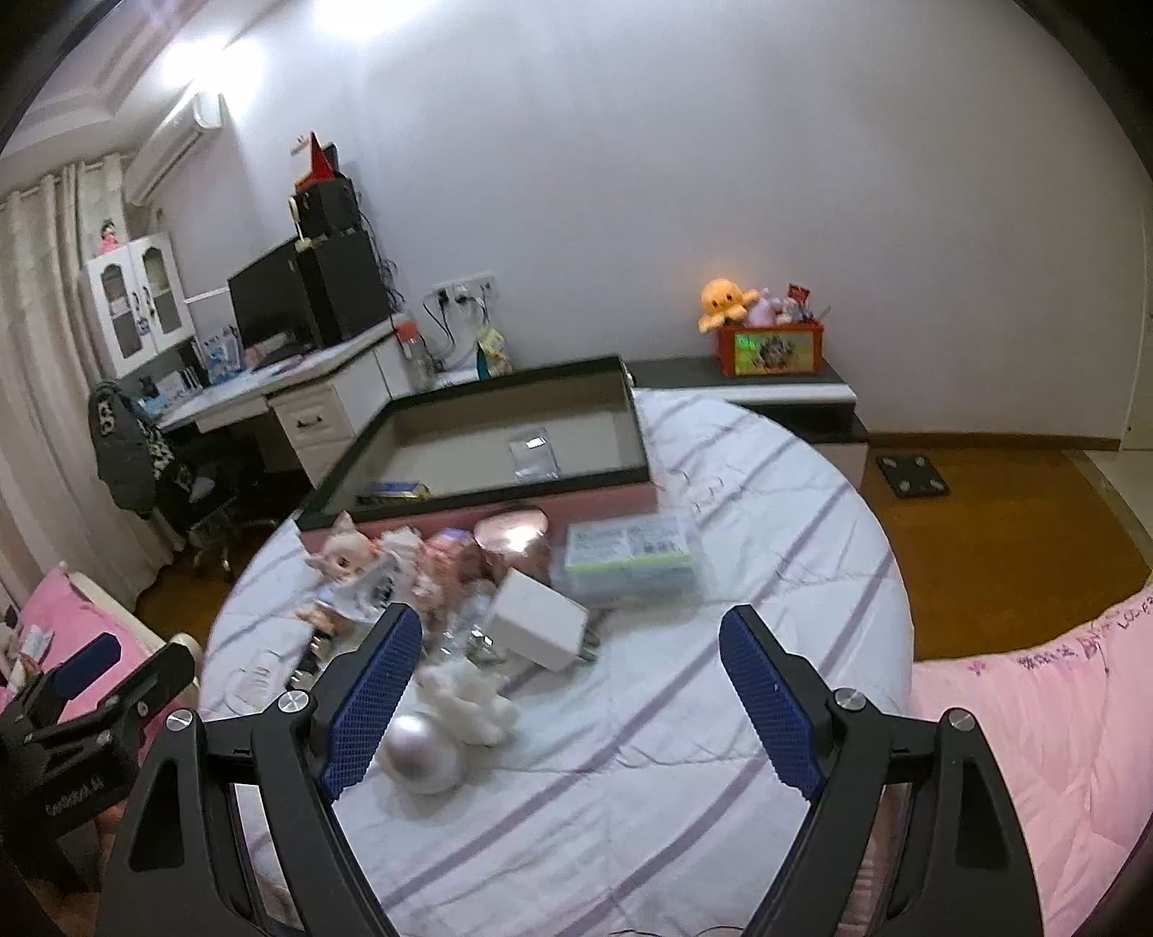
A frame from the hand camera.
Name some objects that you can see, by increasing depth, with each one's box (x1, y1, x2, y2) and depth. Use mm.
1. silver ball: [376, 713, 465, 794], 165 mm
2. white plush toy: [415, 657, 517, 746], 182 mm
3. white box: [484, 569, 589, 671], 223 mm
4. clear plastic container: [551, 512, 700, 608], 246 mm
5. pink doll figurine: [412, 573, 446, 636], 253 mm
6. pink doll figurine: [305, 512, 382, 582], 280 mm
7. white plush toy: [377, 527, 423, 577], 283 mm
8. large open box: [297, 357, 656, 551], 486 mm
9. orange octopus plush: [698, 279, 760, 334], 1169 mm
10. black bathroom scale: [876, 455, 950, 499], 1273 mm
11. black computer monitor: [228, 240, 320, 364], 1378 mm

